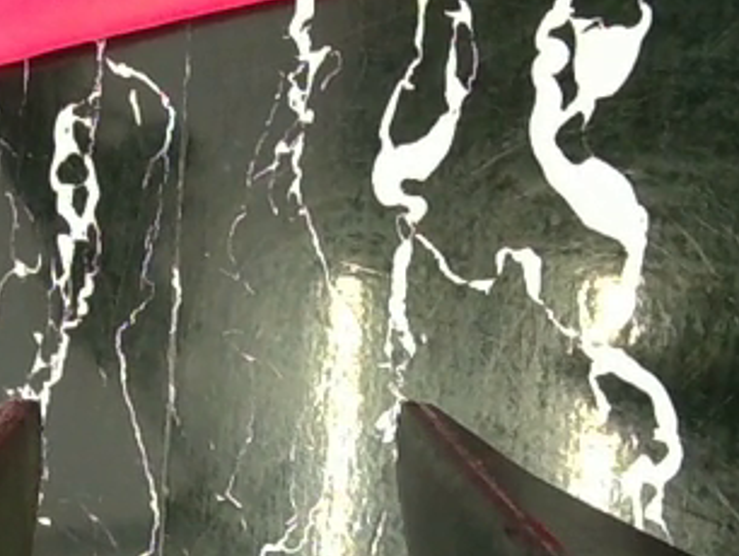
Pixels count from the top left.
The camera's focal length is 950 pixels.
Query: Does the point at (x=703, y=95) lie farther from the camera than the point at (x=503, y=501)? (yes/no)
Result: Yes
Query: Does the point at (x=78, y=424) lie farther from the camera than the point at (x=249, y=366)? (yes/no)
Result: Yes
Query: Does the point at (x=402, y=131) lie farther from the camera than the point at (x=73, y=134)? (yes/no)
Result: No
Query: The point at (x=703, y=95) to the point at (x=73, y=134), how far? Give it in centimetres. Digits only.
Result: 19.2
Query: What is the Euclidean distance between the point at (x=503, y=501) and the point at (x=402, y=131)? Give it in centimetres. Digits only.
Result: 13.2
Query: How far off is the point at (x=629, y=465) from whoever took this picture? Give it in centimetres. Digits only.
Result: 19.0
